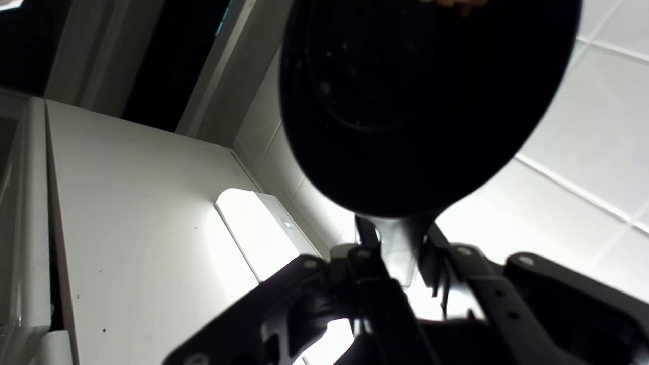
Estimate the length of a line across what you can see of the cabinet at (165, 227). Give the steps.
Actual span ≈ 17.3 cm
Edges: (60, 236), (223, 223)
Span in pixels = √((223 - 60)² + (236 - 223)²) = 164 px
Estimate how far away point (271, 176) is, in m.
0.602
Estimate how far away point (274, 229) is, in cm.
44.7
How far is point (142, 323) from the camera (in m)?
0.278
